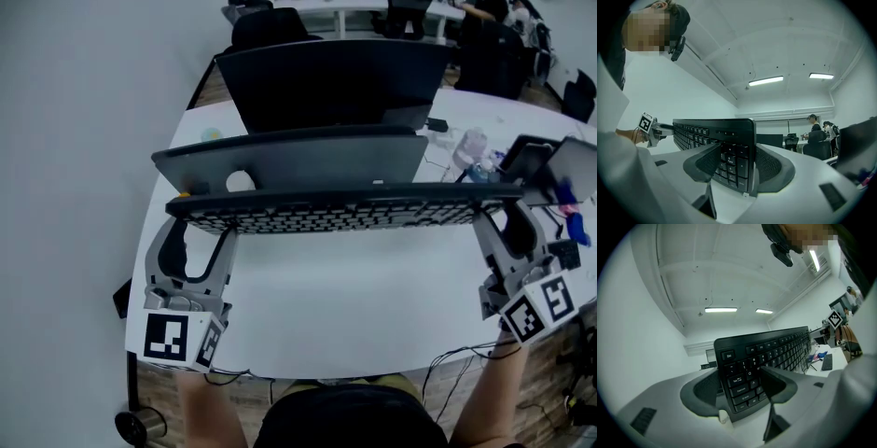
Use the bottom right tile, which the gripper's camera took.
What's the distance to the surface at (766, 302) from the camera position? 3.164 m.
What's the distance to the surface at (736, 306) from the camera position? 2.943 m.
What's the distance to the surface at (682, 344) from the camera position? 2.188 m.
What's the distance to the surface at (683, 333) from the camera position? 2.658 m.
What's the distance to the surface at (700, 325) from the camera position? 3.084 m.
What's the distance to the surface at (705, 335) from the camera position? 3.012 m.
